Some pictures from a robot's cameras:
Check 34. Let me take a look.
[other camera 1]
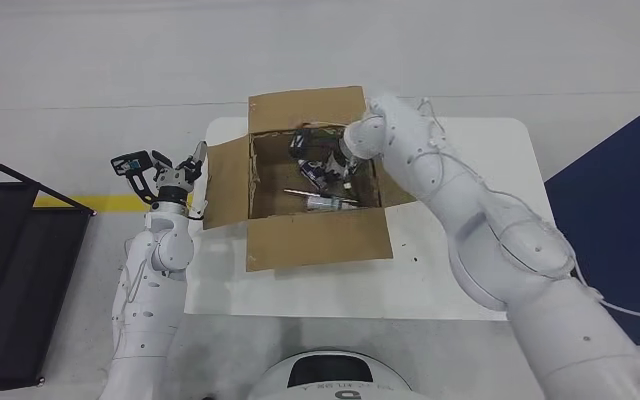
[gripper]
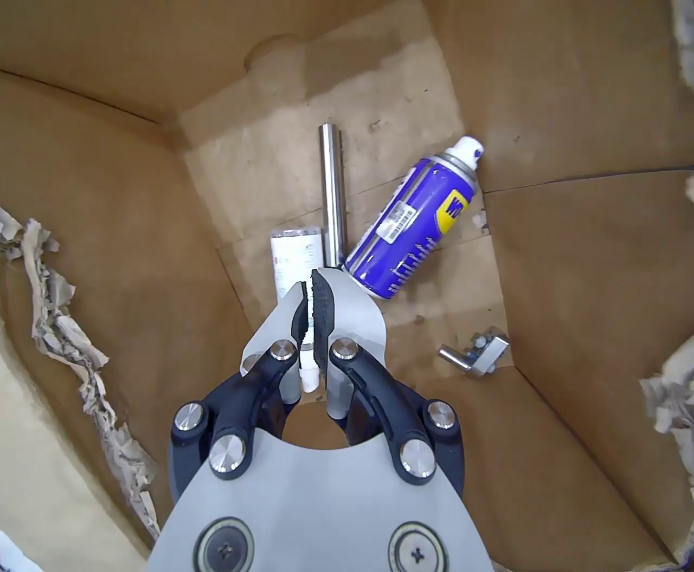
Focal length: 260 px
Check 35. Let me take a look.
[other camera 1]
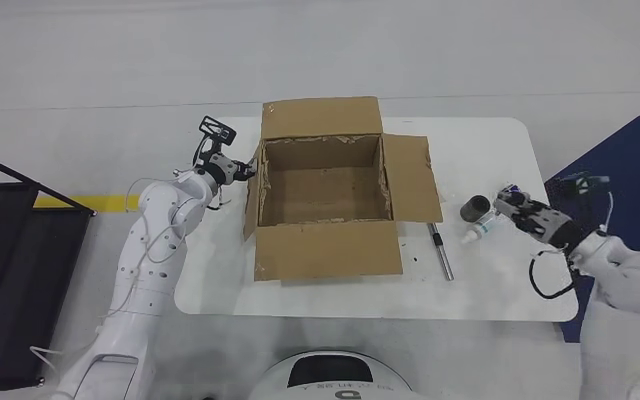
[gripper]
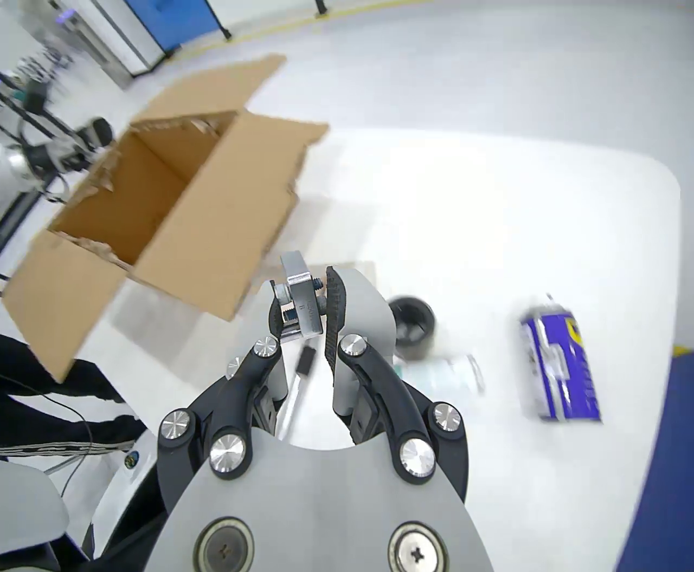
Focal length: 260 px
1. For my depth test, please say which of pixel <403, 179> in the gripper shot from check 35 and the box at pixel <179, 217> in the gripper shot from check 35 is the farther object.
pixel <403, 179> in the gripper shot from check 35
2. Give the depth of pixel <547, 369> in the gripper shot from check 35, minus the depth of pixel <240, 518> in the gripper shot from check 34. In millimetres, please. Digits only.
140
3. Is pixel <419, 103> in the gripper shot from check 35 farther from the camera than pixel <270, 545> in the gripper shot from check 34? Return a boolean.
true
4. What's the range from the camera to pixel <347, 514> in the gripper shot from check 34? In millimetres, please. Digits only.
69
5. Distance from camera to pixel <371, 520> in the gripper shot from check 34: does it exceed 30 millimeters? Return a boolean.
true
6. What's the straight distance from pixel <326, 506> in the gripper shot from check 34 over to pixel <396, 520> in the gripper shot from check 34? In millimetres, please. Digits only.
20
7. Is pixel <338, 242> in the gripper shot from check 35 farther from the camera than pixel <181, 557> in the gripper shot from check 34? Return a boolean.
true
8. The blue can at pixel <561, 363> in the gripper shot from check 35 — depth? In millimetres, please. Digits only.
200
